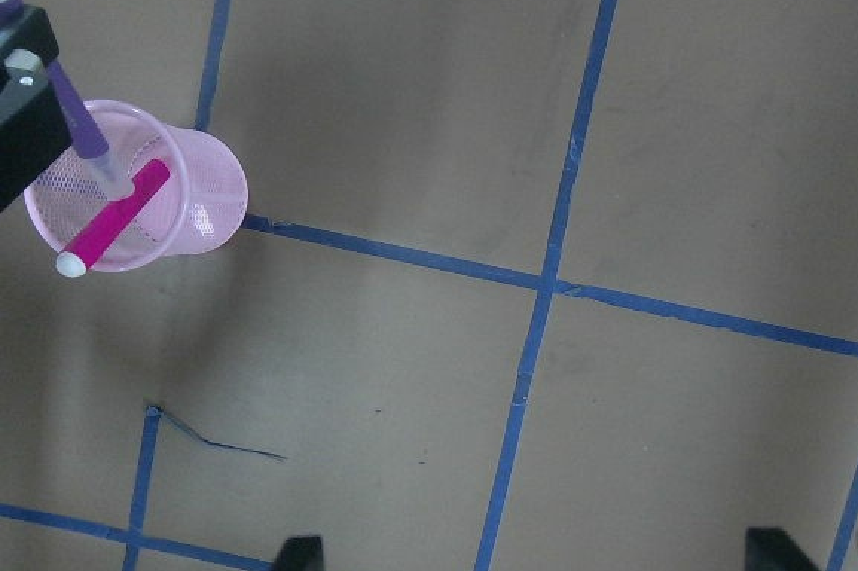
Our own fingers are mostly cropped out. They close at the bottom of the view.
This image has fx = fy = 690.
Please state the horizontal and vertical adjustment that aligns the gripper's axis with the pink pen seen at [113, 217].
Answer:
205 mm left, 77 mm up.
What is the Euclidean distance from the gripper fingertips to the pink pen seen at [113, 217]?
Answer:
About 306 mm.
